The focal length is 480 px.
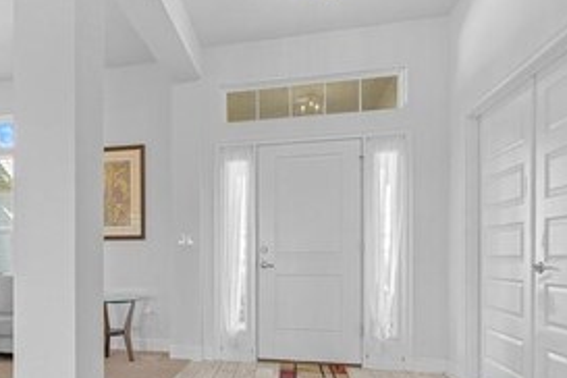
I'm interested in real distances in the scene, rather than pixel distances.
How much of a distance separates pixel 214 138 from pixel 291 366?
90.2 inches

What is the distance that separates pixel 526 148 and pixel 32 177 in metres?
2.88

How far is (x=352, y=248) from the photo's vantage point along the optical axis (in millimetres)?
4624

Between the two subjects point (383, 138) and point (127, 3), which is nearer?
point (127, 3)

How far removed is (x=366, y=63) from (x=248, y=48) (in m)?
1.09

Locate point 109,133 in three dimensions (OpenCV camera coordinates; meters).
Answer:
(-1.99, -0.60, 5.13)

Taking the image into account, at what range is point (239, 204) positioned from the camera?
471 cm

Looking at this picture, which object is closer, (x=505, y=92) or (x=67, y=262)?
(x=67, y=262)

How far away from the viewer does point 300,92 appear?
4912 mm

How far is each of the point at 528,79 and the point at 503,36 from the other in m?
0.35

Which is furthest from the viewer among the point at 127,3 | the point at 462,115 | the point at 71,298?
the point at 462,115

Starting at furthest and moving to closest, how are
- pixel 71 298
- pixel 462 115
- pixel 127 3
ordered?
pixel 462 115
pixel 127 3
pixel 71 298

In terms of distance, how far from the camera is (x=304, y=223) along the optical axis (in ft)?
15.3

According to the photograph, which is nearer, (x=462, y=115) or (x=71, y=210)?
(x=71, y=210)

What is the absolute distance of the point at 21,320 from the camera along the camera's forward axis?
5.53ft

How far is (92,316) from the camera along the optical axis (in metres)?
1.83

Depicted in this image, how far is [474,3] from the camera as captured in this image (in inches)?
162

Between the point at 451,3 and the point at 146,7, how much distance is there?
2.55 metres

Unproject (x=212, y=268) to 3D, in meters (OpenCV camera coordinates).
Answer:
(-0.74, 0.81, 4.61)

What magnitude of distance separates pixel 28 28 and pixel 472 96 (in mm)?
3203

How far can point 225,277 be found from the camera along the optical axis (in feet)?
15.0

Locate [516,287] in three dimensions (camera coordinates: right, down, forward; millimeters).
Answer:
(1370, 665, 3431)

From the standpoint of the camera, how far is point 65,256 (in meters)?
1.71
